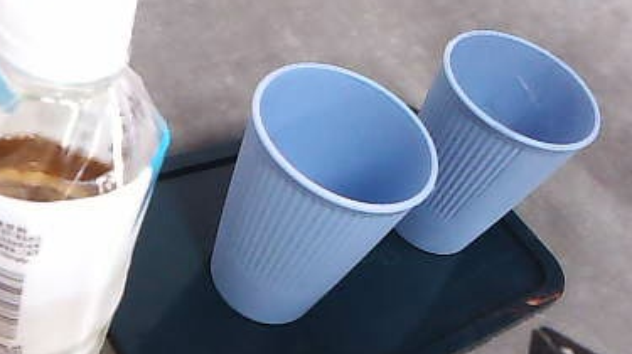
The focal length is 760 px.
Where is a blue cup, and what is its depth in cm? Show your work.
Pixel: (337, 157)
Edges: (211, 268), (391, 93)
Size in the image = sqrt((391 - 211)**2 + (268 - 93)**2) = 251 px
True size ~ 11.9 cm
Depth = focal length * true size / size in the image = 760 * 11.9 / 251 = 36.0 cm
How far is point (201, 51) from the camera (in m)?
0.50
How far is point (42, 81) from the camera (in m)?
0.17
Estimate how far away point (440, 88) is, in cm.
38.2
